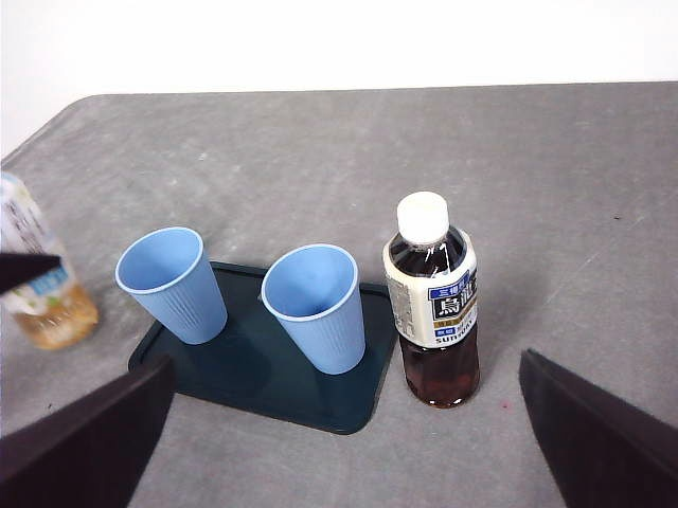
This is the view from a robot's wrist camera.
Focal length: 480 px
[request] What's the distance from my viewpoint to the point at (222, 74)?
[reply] roughly 88.4 centimetres
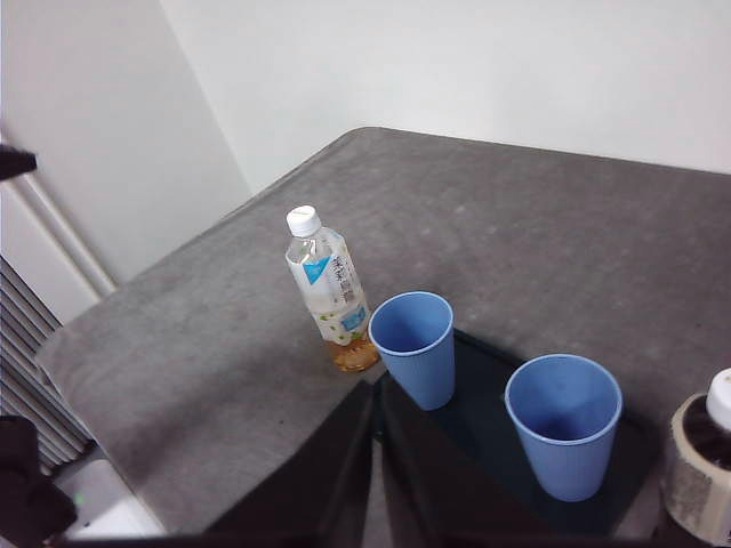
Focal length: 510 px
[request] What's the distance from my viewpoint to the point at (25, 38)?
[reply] roughly 120.3 centimetres
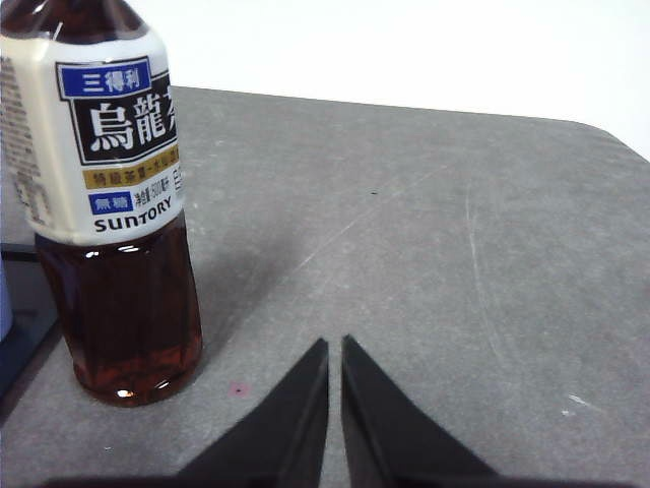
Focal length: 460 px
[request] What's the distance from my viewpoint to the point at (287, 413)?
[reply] roughly 8.3 centimetres
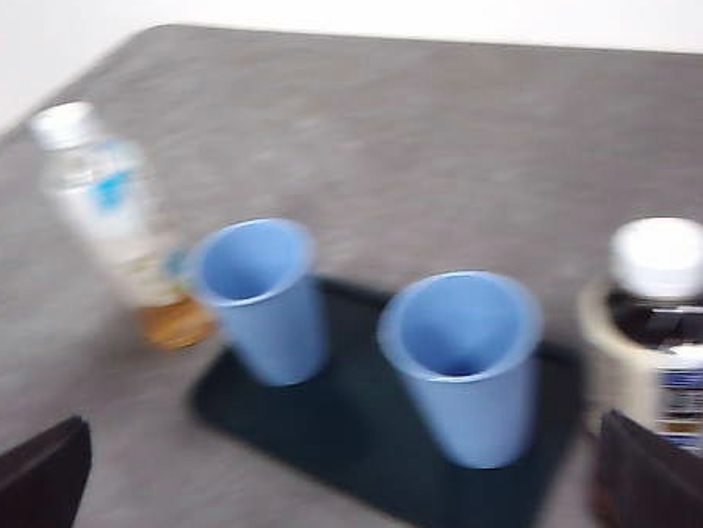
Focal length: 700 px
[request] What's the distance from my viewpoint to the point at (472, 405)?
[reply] roughly 38.8 centimetres
